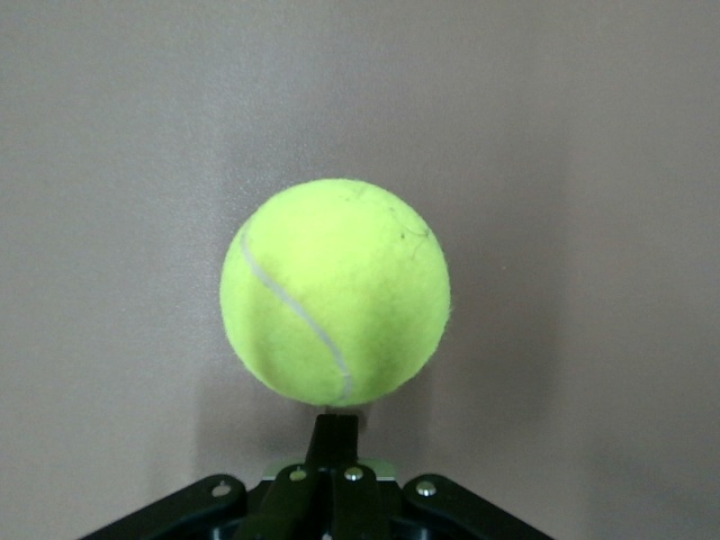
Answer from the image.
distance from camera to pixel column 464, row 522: 9.7 cm
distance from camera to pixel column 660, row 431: 16.5 cm
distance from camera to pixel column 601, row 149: 16.1 cm
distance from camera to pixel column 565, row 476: 16.2 cm
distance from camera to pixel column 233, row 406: 15.3 cm
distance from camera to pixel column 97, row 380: 14.9 cm
